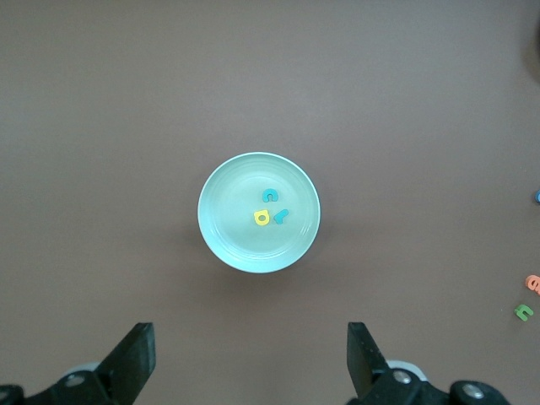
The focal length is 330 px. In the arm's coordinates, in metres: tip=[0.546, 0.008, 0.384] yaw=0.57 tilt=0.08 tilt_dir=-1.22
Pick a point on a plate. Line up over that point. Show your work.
Plate: pixel (259, 207)
Where the gripper would land: (270, 203)
Gap right in the image ≈ -0.018 m
Gap up in the image ≈ -0.005 m
Image right, in the arm's axes = (cos(yaw), sin(yaw)) = (cos(0.57), sin(0.57)) = (0.842, 0.540)
Image up, in the arm's axes = (-sin(yaw), cos(yaw)) = (-0.540, 0.842)
Move = gap right × image right + gap up × image up = -0.018 × (0.842, 0.540) + (-0.005) × (-0.540, 0.842) = (-0.012, -0.014) m
New position = tip + move = (0.546, 0.008) + (-0.012, -0.014) = (0.534, -0.006) m
Distance to move = √((-0.012)² + (-0.014)²) = 0.018 m
Lined up before the move (within 0.02 m)? 0.018 < 0.02, so yes
